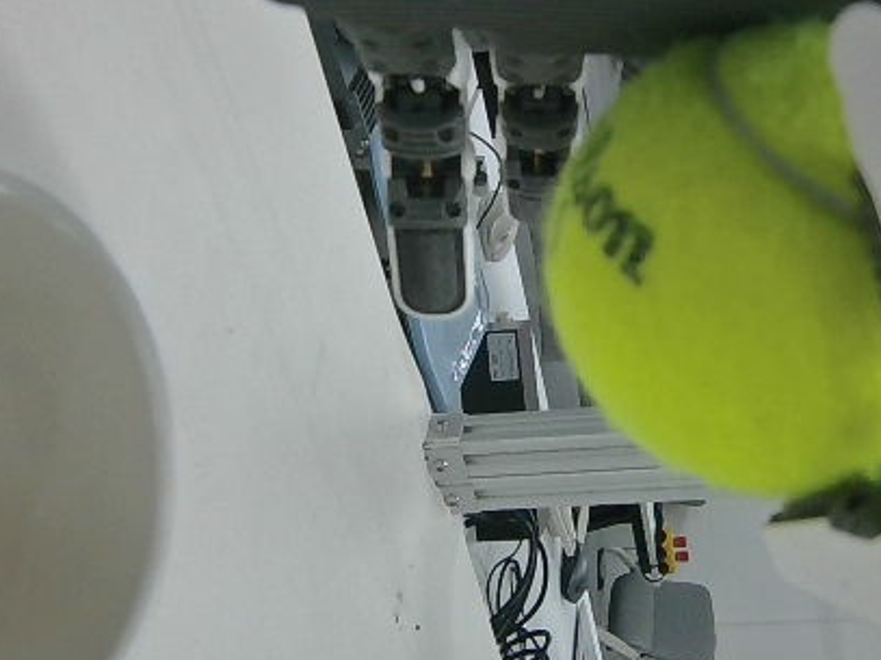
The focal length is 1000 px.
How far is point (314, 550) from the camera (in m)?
0.480
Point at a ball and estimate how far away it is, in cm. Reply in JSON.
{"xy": [721, 314], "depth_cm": 10.4}
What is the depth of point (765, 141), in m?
0.101
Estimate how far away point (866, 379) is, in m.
0.103
